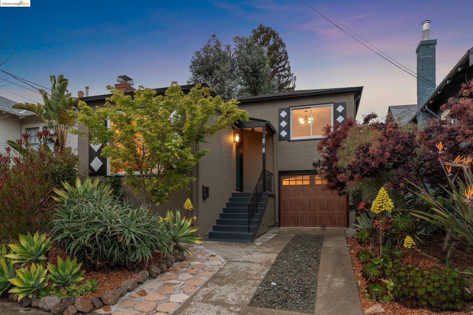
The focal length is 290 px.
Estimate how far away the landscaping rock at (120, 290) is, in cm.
444.1
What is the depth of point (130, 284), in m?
4.64
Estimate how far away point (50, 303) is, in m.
4.01
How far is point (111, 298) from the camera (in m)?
4.20
